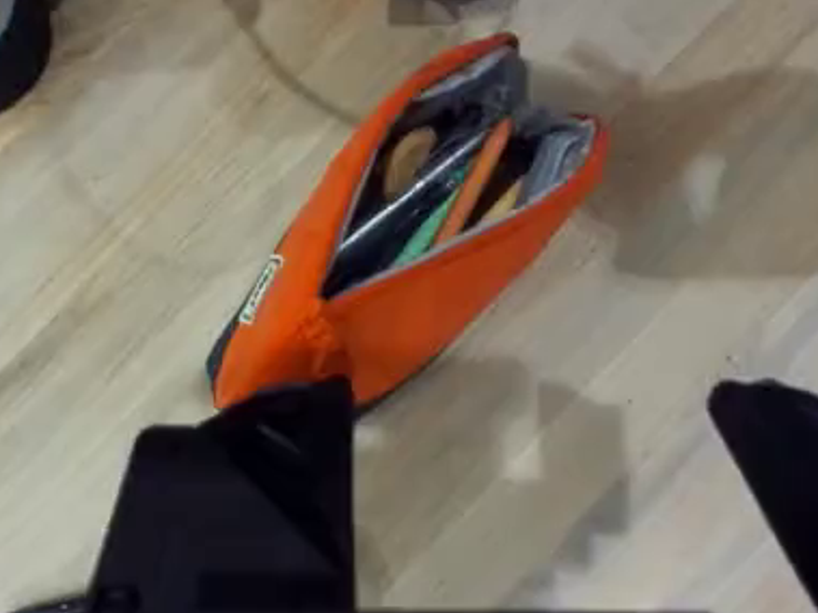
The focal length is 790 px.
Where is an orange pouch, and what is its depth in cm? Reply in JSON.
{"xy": [320, 327], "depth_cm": 32.6}
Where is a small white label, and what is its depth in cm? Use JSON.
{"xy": [277, 262], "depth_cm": 36.8}
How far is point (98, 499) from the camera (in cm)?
41.5
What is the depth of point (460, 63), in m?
0.376
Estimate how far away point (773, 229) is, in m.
0.429
